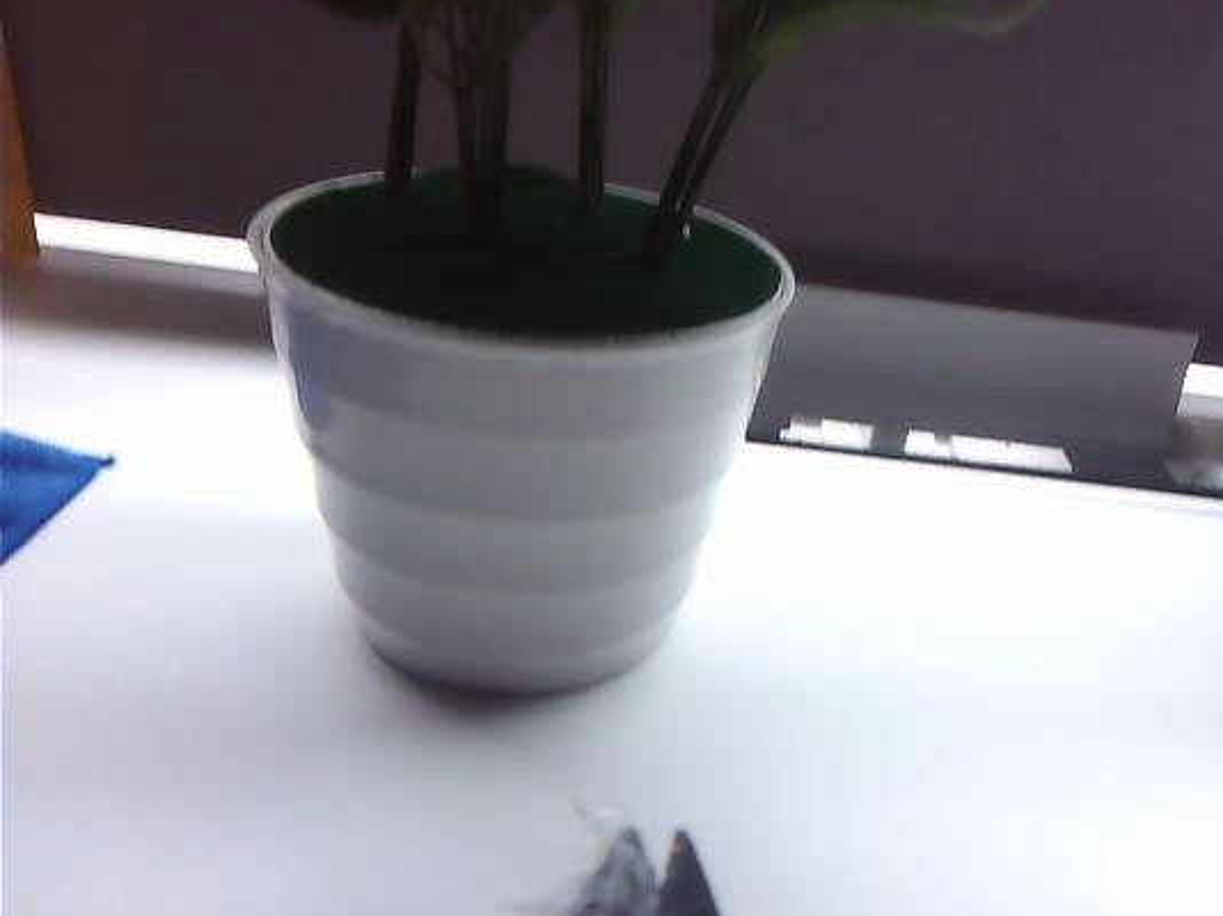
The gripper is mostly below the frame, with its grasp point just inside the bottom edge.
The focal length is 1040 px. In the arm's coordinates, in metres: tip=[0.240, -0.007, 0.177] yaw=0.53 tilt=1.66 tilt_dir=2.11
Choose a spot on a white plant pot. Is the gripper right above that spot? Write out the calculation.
White plant pot: at (516, 475)
Where the gripper would land: below the picture
Gap right in the picture ≈ -0.053 m
Gap up in the picture ≈ 0.187 m
Picture right, in the arm's axes = (cos(yaw), sin(yaw)) = (cos(0.53), sin(0.53)) = (0.863, 0.506)
Picture up, in the arm's axes = (-sin(yaw), cos(yaw)) = (-0.506, 0.863)
Move = gap right · picture right + gap up · picture up = -0.053 · (0.863, 0.506) + 0.187 · (-0.506, 0.863) = (-0.140, 0.135) m
Target = tip + move = (0.240, -0.007) + (-0.140, 0.135) = (0.100, 0.128) m
Distance to move = √((-0.140)² + 0.135²) = 0.194 m
Lined up (within 0.02 m)? 0.194 ≥ 0.02, so no
